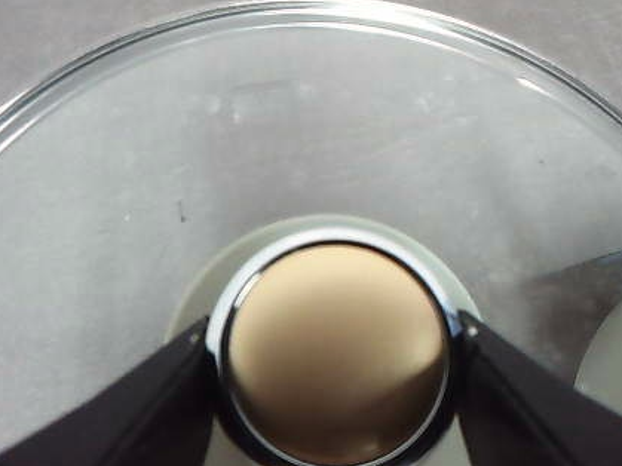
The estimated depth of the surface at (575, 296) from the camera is 40.0 centimeters.
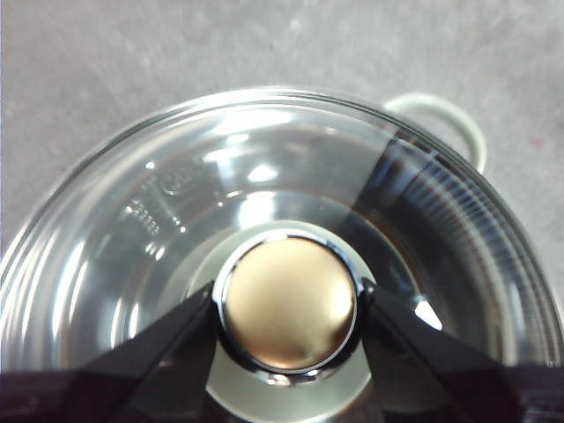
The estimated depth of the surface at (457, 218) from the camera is 18.8 centimeters.
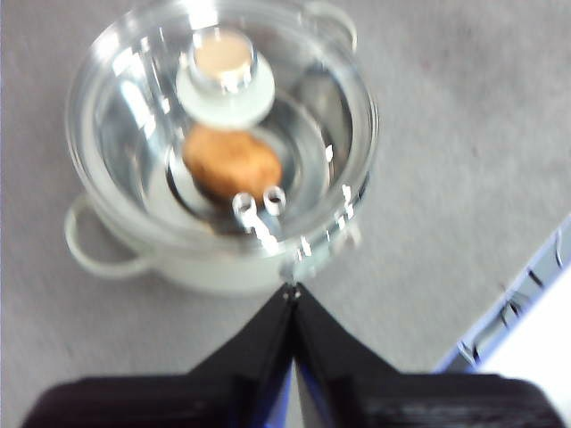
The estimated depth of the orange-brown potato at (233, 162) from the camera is 35.5 centimeters.
